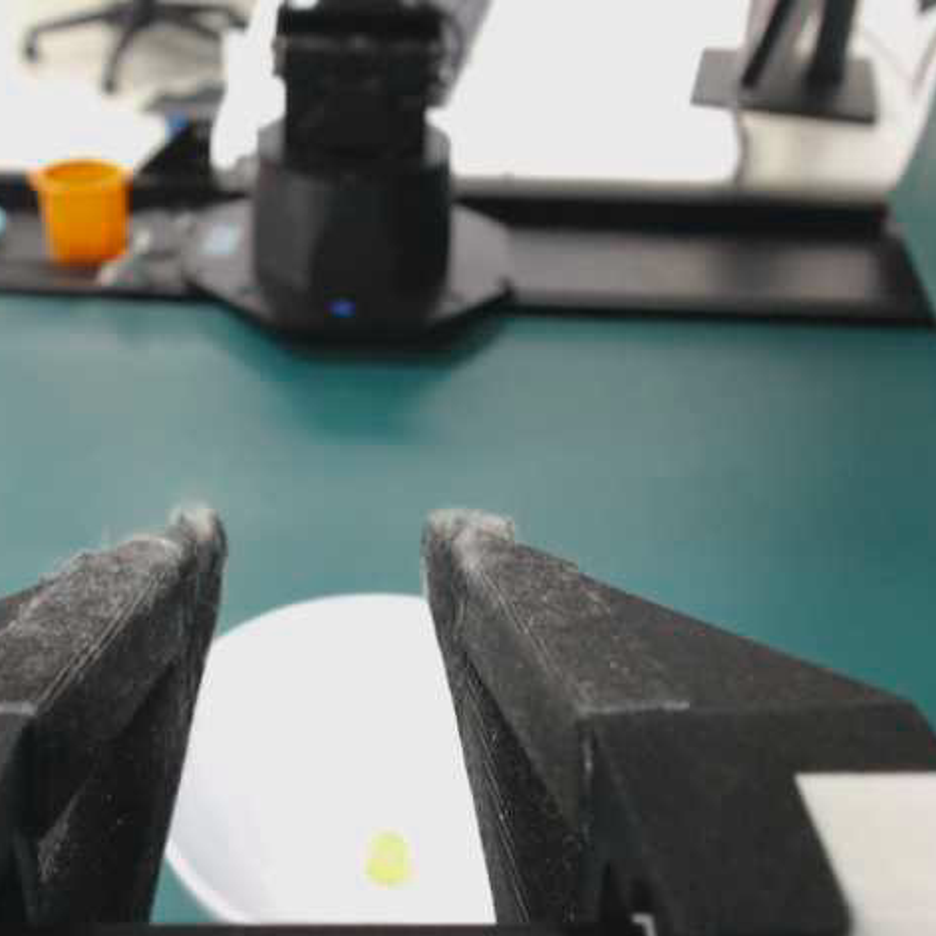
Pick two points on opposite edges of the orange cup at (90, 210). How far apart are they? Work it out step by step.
True size ≈ 5.1 cm
Edges: (42, 214), (126, 208)
Apparent size = √((126 - 42)² + (214 - 208)²) = 84 px
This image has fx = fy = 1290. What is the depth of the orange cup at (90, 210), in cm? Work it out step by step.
Depth = focal length × true size / apparent size = 1290 × 5.1 / 84 = 78.3 cm
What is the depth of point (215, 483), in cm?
63.3
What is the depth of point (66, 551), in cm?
58.4
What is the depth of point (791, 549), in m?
0.611
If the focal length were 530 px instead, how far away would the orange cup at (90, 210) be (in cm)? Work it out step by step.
Depth = focal length × true size / apparent size = 530 × 5.1 / 84 = 32.2 cm
